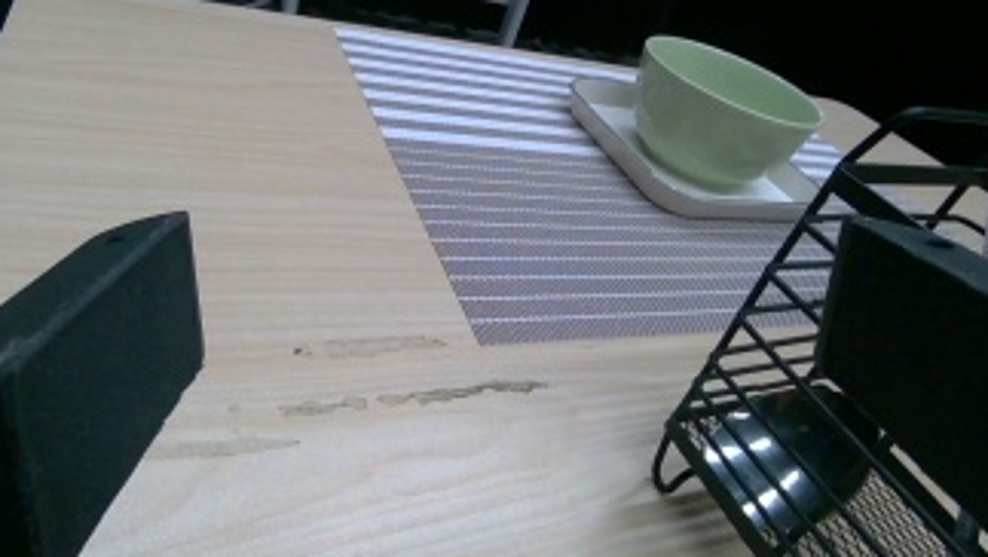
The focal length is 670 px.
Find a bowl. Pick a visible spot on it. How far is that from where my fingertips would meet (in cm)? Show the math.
Where the fingertips would meet: pixel (506, 237), depth: about 11.4 cm
Bowl: pixel (726, 120), depth: about 38.8 cm
Forward = object depth - fingertip depth = 38.8 - 11.4 = 27.4 cm
Right of the fingertips: about 15.2 cm
Down from the fingertips: about -5.0 cm
Total distance = sqrt(forward^2 + right^2 + down^2) = sqrt(27.4^2 + 15.2^2 + (-5.0)^2) = 31.7 cm
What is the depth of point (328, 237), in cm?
28.8
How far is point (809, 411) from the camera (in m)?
0.198
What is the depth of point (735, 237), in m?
0.396
